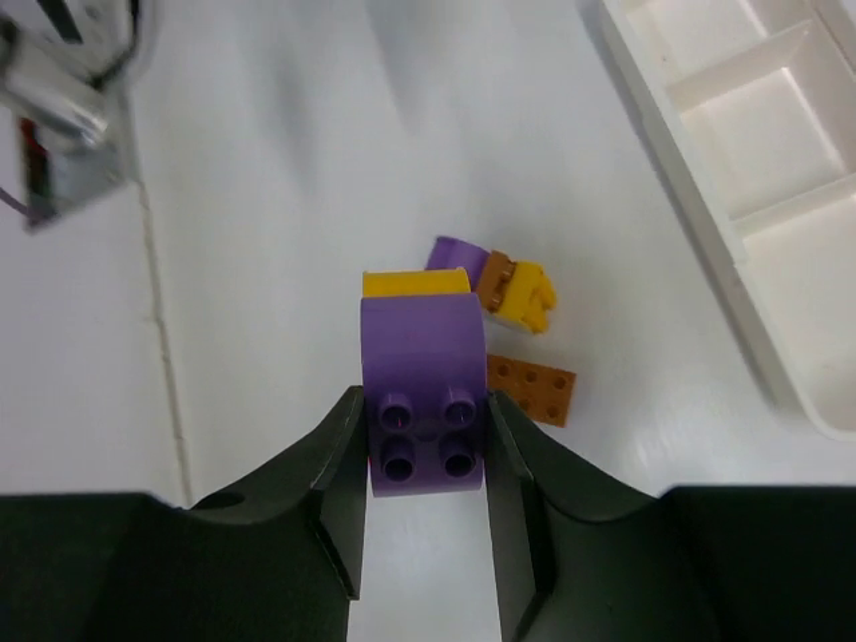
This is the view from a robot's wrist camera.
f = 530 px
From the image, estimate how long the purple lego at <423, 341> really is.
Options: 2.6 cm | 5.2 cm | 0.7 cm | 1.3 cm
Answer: 5.2 cm
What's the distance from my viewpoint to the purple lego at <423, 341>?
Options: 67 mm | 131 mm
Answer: 131 mm
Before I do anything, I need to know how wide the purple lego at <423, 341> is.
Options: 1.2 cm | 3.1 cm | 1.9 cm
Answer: 3.1 cm
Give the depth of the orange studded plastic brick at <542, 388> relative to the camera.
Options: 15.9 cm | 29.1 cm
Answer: 29.1 cm
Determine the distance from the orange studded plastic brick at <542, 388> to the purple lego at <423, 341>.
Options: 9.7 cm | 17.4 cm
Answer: 17.4 cm
